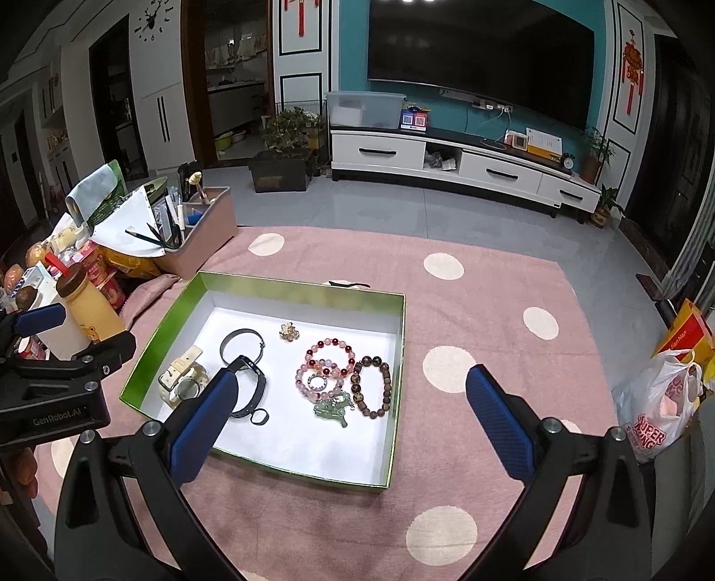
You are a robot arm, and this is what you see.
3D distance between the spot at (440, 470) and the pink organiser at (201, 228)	49.9cm
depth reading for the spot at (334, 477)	22.2cm
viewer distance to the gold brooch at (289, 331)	34.0cm
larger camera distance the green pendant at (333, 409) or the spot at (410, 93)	The spot at (410, 93)
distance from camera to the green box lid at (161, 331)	26.4cm
